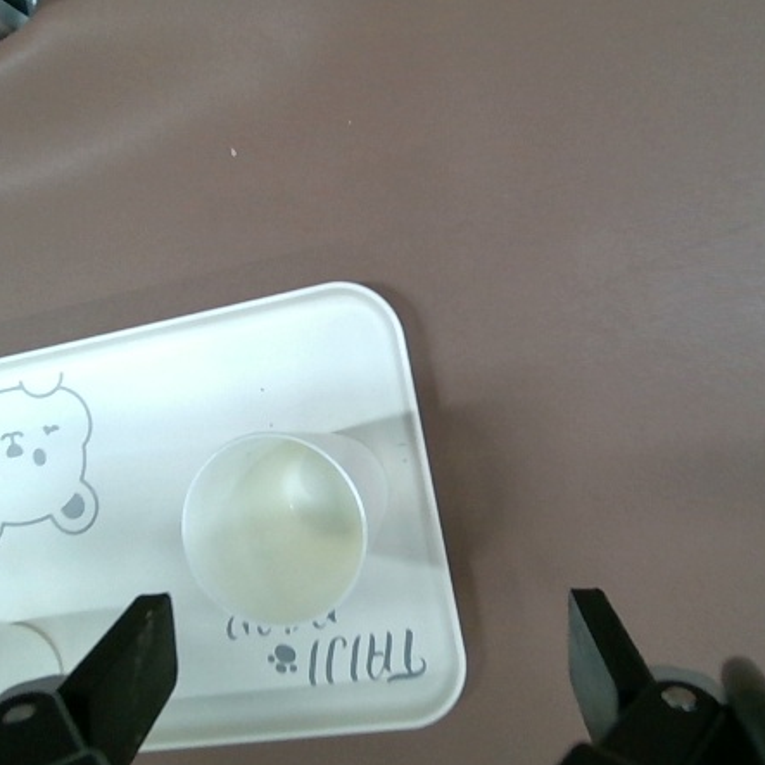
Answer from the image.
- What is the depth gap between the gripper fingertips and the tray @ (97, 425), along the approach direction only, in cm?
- 20.6 centimeters.
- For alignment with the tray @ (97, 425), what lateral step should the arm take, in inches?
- Left by 6.4 inches.
